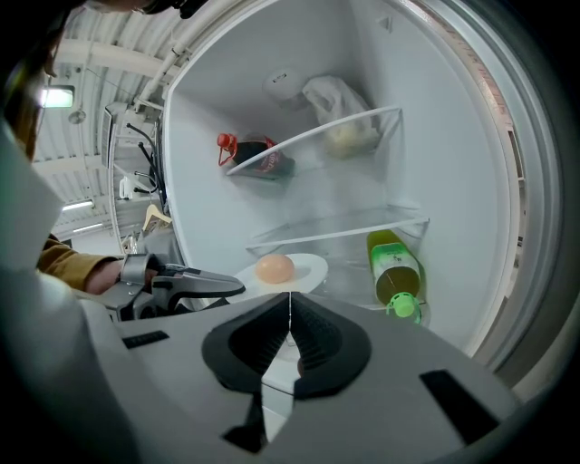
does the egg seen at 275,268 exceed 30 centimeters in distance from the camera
no
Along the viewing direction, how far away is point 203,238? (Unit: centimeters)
25.2 centimeters
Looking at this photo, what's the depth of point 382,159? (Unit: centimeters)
34.6 centimeters
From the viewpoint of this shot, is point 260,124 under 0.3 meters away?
no
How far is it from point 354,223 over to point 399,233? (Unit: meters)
0.178 meters
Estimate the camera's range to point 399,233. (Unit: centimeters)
33.4 centimeters
